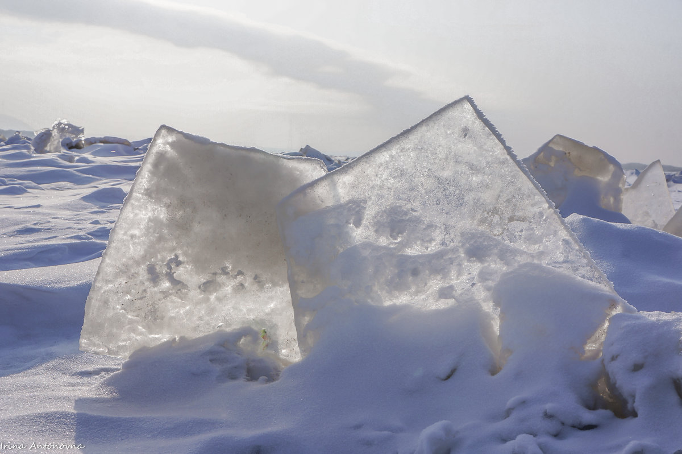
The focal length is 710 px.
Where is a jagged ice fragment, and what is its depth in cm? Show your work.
Location: (421, 226)
Edge pixels: (287, 253), (544, 198)
Span in the image = sqrt((544 - 287)^2 + (253 - 198)^2) = 263 px
Real span: about 75.0 cm
Distance from the camera = focal length * real span / span in the image = 710 * 75.0 / 263 = 202.5 cm
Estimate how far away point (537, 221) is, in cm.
197.8
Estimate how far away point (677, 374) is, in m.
1.592
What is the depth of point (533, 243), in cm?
196.0
